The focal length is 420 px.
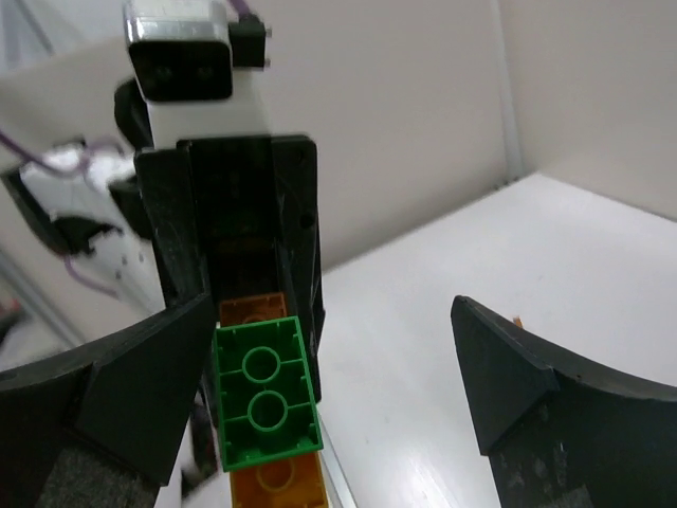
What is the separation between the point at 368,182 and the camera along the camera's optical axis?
92.5 cm

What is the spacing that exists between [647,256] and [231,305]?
0.71 meters

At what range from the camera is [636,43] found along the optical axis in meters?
0.65

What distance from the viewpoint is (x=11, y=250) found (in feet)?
2.28

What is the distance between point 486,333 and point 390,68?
0.83 meters

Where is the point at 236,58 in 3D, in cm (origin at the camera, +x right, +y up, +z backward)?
(-5.1, 8.9, -19.0)

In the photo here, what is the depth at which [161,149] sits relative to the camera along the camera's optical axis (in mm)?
183

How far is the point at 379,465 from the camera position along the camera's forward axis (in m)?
0.52

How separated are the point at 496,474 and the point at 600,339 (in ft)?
1.83

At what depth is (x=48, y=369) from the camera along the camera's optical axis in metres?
0.08

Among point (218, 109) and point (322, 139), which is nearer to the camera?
point (218, 109)

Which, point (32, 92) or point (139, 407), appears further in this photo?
point (32, 92)

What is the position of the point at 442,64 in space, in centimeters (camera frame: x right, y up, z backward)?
(20.2, 39.8, -87.9)

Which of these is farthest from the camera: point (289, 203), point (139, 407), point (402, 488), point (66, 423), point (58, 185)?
point (402, 488)

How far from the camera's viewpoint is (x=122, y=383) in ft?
0.29

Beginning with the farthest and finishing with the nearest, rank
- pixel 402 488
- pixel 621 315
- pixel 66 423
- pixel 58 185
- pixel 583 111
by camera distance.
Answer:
pixel 583 111 → pixel 621 315 → pixel 402 488 → pixel 58 185 → pixel 66 423

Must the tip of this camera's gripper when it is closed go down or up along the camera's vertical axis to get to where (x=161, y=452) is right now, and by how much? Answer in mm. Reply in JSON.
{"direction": "down", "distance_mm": 34}

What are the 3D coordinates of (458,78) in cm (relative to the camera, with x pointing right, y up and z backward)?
(24.3, 37.8, -90.7)

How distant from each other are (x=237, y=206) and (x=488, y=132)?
0.92 metres

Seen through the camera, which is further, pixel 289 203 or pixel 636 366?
pixel 636 366

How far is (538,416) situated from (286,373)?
86 mm

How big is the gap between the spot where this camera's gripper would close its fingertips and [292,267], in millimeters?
47

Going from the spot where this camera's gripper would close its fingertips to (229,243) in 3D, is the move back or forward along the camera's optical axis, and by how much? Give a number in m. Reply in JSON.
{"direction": "forward", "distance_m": 0.064}

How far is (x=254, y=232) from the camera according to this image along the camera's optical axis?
0.22 metres

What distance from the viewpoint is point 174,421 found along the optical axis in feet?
0.38

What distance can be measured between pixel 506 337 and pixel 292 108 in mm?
772

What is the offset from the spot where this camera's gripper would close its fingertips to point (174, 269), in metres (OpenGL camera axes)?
(-0.069, 0.011, -0.029)
